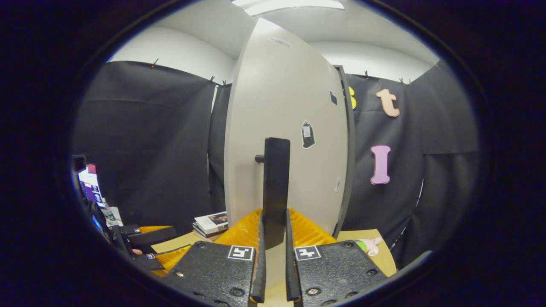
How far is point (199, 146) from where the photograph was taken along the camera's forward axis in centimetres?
70.2

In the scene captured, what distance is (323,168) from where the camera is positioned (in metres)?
0.234

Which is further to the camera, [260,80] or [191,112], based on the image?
[191,112]

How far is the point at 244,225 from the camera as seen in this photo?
0.106 m

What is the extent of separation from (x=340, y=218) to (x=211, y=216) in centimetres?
60.4

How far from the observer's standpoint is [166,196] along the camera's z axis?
0.519 metres

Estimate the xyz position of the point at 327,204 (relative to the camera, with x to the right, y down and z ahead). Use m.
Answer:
(0.114, 0.116, 0.258)

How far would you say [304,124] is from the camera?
196 millimetres

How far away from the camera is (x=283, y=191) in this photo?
12.9cm

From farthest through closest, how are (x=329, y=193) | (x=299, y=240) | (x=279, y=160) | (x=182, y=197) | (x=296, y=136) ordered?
(x=182, y=197) > (x=329, y=193) > (x=296, y=136) > (x=279, y=160) > (x=299, y=240)

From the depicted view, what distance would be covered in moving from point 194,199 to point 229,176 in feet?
2.432

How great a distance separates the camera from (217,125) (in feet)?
2.559

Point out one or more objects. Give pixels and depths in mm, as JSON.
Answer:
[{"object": "door handle", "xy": [275, 187], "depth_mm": 123}]

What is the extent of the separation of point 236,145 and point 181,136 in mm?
650

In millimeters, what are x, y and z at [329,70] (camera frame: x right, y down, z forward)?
(141, -249, 263)

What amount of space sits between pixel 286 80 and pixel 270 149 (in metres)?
0.135

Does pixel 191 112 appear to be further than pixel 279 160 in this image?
Yes

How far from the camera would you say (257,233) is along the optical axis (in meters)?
0.094
